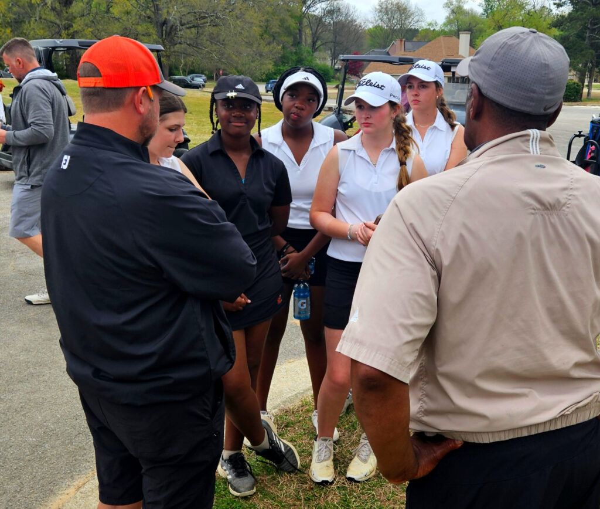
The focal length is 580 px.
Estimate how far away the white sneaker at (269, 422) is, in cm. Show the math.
Edge pixels: (272, 414), (251, 448)
Physical size across the line of sight ≈ 23.8 cm
Size in the image = sqrt((272 - 251)^2 + (448 - 414)^2) = 40 px
Distance from the camera = focal length * physical size / size in the image = 580 * 23.8 / 40 = 345.1 cm
